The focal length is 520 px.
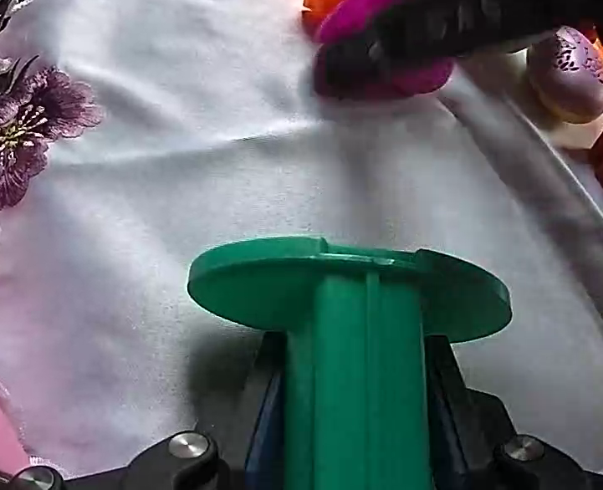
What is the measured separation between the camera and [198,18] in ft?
0.650

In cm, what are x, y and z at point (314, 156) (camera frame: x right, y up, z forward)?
(0.4, 2.8, 16.5)

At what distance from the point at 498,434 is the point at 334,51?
0.471 ft

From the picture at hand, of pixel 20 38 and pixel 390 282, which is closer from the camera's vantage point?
pixel 390 282

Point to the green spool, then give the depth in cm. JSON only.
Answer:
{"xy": [354, 349], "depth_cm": 9.4}

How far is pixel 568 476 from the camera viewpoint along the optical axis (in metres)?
0.066

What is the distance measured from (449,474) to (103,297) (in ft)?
0.300

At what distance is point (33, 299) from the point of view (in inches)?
4.76

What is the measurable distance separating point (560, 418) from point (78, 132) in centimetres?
16.9

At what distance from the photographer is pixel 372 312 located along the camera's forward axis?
9.7 cm

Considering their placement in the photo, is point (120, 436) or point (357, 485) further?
point (120, 436)

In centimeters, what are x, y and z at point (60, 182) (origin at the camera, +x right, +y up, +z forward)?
(-7.2, 1.7, 14.0)

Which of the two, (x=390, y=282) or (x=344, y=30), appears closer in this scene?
(x=390, y=282)

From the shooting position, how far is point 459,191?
168mm

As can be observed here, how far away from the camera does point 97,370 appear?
0.373ft

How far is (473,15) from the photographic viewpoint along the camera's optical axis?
0.095m

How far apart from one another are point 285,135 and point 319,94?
2.7 centimetres

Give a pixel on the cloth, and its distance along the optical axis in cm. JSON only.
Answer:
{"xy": [199, 96], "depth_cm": 17.2}

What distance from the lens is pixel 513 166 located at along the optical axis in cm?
18.0
